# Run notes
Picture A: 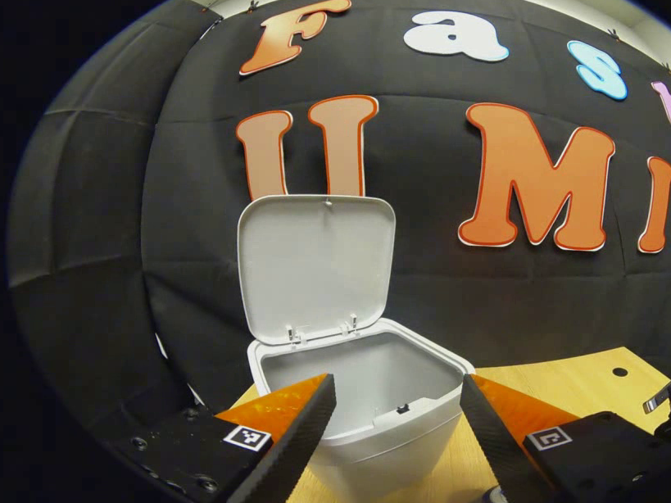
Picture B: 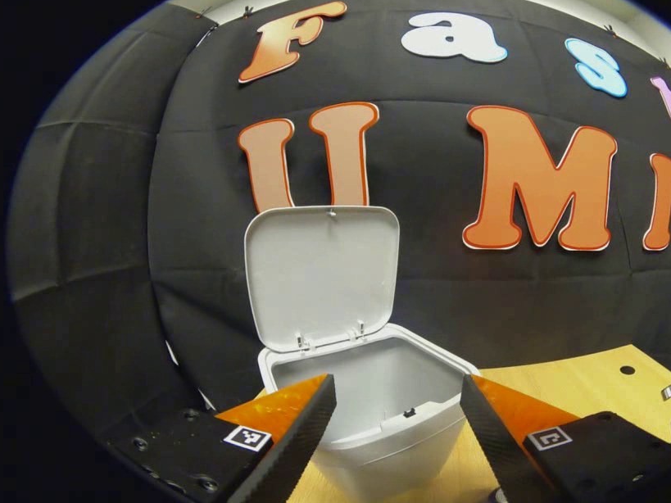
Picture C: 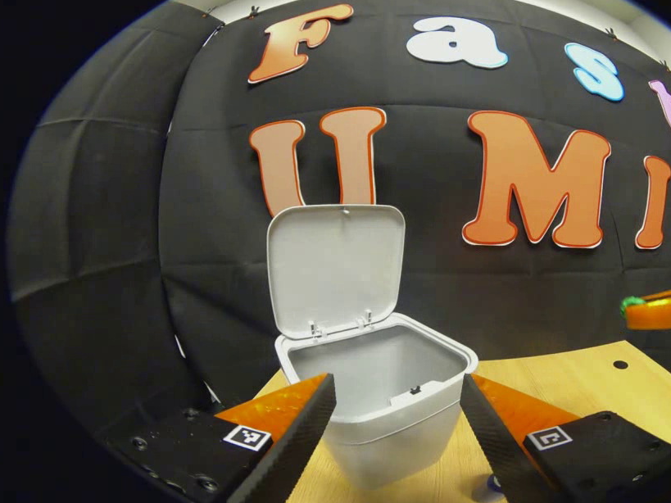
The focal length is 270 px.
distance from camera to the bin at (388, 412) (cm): 19.7
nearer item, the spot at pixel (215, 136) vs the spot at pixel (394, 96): spot at pixel (394, 96)
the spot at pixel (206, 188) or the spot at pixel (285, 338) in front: spot at pixel (285, 338)
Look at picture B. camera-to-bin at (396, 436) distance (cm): 16.9
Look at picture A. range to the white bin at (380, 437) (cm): 16.5
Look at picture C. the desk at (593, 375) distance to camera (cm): 33.4
